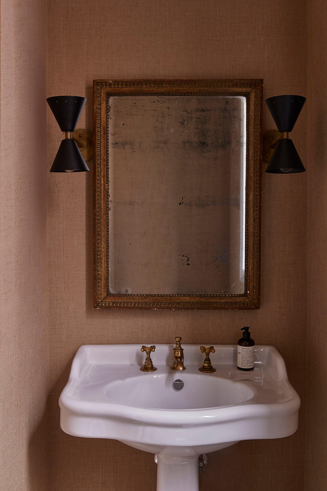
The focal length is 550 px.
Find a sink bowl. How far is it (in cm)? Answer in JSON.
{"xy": [179, 398], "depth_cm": 159.5}
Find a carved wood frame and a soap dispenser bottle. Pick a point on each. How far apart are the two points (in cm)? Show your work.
Carved wood frame: at (250, 193), depth ≈ 165.0 cm
Soap dispenser bottle: at (245, 351), depth ≈ 159.1 cm
Gap in the image plane ≈ 46.2 cm
Depth gap = 165.0 - 159.1 = 5.9 cm
Straight-line distance = √(gap in the image plane² + depth gap²) = √(46.2² + 5.9²) = 46.6 cm
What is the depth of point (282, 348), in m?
1.69
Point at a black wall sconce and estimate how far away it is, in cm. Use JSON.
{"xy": [280, 138], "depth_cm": 162.8}
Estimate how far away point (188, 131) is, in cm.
165.3
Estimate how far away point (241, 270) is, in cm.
166.5
